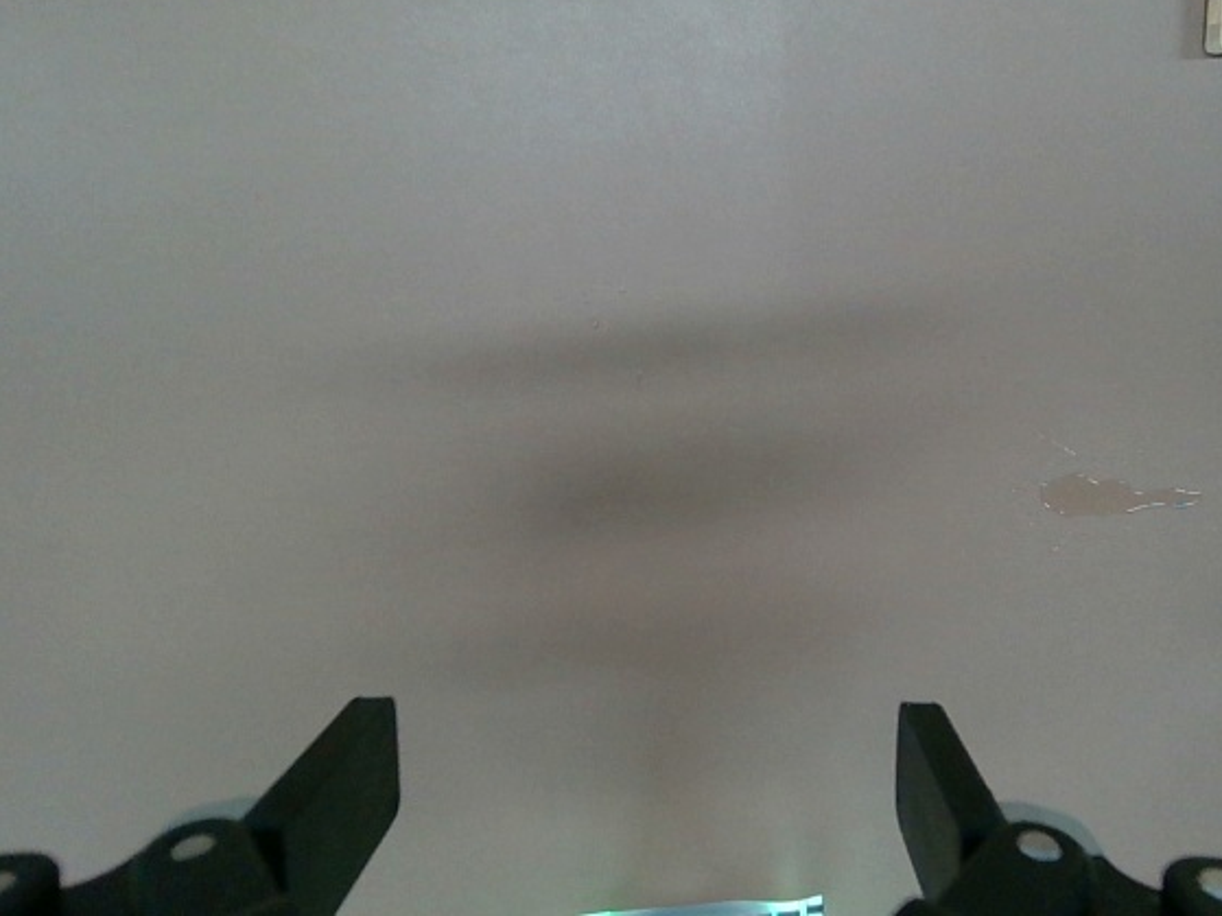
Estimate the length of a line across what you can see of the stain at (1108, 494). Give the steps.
Actual size ≈ 11.1 cm
Endpoints: (1041, 494), (1196, 494)
Apparent size = 1196 - 1041 = 155 px
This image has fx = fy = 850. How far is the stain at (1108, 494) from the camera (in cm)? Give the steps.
Distance from the camera = focal length × actual size / apparent size = 850 × 11.1 / 155 = 60.9 cm
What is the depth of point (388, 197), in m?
0.50
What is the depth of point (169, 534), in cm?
55.7
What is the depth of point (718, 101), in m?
0.50
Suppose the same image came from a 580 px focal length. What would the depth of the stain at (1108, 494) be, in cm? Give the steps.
Distance from the camera = focal length × actual size / apparent size = 580 × 11.1 / 155 = 41.5 cm
